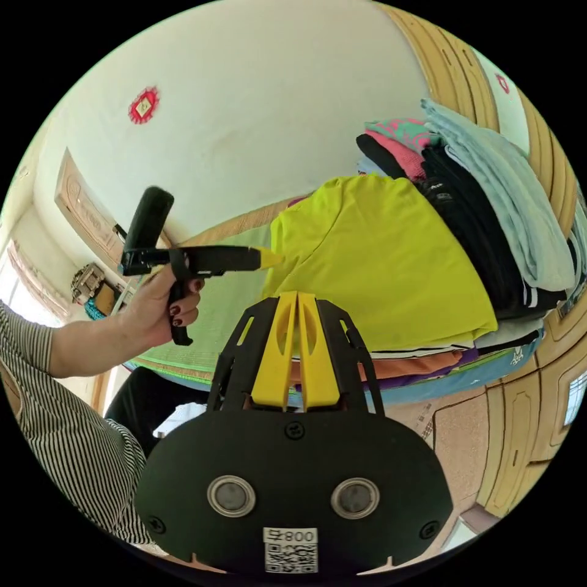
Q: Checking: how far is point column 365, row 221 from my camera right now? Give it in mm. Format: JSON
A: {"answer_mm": 261}
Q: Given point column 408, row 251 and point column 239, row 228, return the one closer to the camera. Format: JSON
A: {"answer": "point column 408, row 251"}
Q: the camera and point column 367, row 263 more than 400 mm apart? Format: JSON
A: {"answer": false}
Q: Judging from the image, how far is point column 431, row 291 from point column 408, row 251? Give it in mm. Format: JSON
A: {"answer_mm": 70}
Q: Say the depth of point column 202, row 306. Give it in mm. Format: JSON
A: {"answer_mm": 648}
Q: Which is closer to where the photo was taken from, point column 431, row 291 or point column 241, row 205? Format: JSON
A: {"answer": "point column 431, row 291"}
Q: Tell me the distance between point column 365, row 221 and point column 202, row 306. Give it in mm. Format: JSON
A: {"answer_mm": 656}
